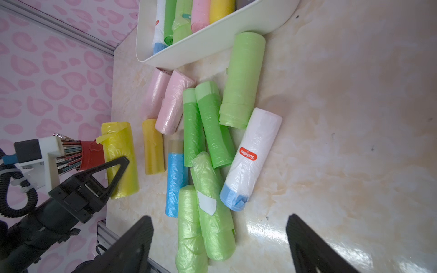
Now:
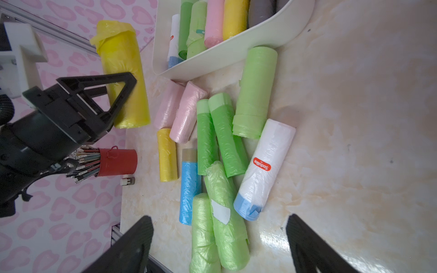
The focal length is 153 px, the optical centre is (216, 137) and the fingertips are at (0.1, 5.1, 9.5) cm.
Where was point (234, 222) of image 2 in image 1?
[220, 212]
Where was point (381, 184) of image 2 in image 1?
[362, 172]
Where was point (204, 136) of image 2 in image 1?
[190, 126]
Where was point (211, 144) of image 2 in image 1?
[197, 135]
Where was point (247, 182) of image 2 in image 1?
[233, 173]
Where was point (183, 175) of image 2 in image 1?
[169, 167]
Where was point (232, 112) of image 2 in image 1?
[219, 101]
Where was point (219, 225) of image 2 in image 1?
[205, 216]
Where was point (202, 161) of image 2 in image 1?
[188, 152]
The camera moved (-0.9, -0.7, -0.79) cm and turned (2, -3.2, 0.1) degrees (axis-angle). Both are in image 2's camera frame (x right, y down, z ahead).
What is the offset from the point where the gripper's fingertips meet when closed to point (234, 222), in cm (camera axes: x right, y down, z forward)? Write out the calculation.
Same point in image 1: (220, 212)
Lens distortion: small
Without the rotation = (220, 212) rotated by (-2, 3.2, -0.1) degrees = (229, 219)
Parallax in x = 229 - 234 = -5 px, too small to triangulate
Depth ≈ 24.8 cm
Right of the camera ≈ 2.9 cm
Down from the camera ≈ 12.8 cm
From the fingertips = (right, down, depth) - fingertips = (2.9, 12.8, 24.8) - (0.1, 5.1, 9.5) = (2.8, 7.7, 15.3) cm
Would the fingertips close on that exact spot? no
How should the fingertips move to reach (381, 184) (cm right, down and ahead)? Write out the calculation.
Same point in image 1: (362, 172)
Lens distortion: small
Without the rotation = (362, 172) rotated by (-2, 3.2, -0.1) degrees = (381, 180)
Parallax in y = 180 - 184 = -4 px, too small to triangulate
Depth ≈ 17.3 cm
Right of the camera ≈ 18.7 cm
Down from the camera ≈ 5.0 cm
From the fingertips = (right, down, depth) - fingertips = (18.7, 5.0, 17.3) - (0.1, 5.1, 9.5) = (18.6, -0.1, 7.8) cm
Would the fingertips close on that exact spot? no
